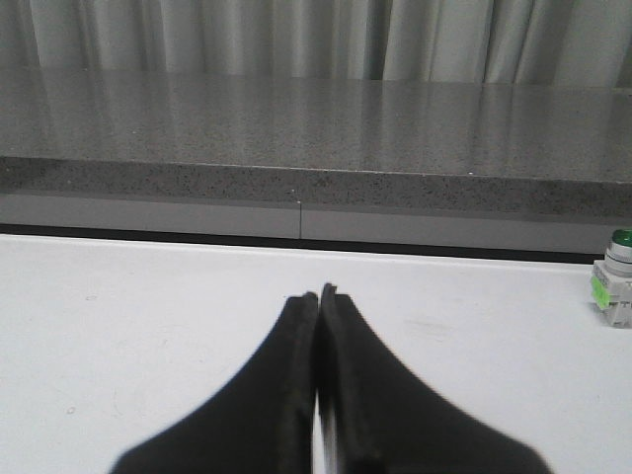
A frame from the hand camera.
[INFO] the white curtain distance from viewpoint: 108.3 cm
